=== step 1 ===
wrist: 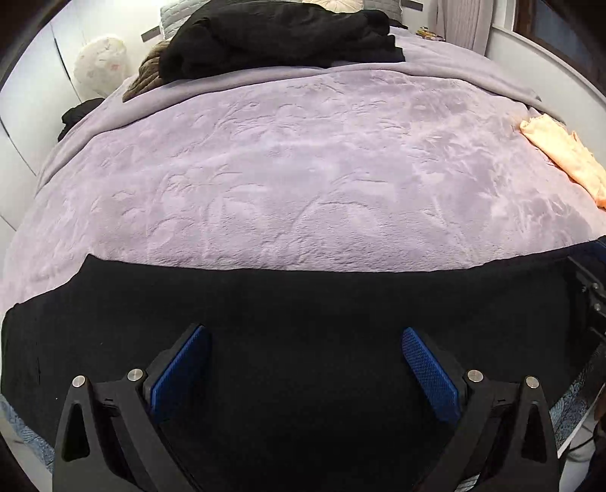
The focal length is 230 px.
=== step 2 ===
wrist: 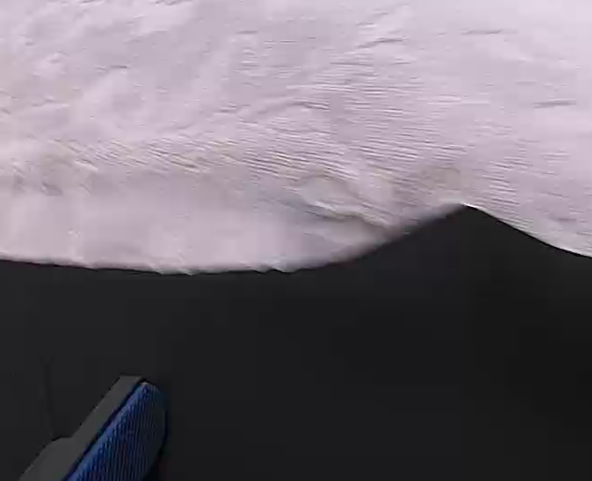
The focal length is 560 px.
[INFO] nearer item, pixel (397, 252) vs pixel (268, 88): pixel (397, 252)
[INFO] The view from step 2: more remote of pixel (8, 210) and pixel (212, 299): pixel (8, 210)
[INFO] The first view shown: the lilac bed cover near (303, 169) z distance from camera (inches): 6.7
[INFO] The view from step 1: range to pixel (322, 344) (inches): 4.3
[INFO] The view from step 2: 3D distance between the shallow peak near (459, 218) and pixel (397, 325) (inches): 1.2
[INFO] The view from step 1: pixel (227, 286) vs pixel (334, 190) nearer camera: pixel (227, 286)
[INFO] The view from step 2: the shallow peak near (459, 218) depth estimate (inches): 5.1
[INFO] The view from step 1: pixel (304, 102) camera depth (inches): 9.2
